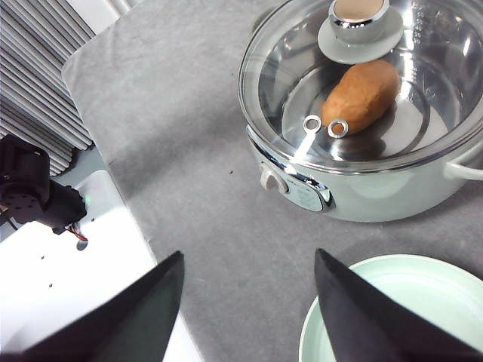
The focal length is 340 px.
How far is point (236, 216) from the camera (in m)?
0.44
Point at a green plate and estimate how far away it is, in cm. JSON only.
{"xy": [432, 286], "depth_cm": 33.5}
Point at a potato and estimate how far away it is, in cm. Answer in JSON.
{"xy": [366, 90], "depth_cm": 34.4}
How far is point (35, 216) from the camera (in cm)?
45.8
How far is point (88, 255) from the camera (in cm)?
48.9
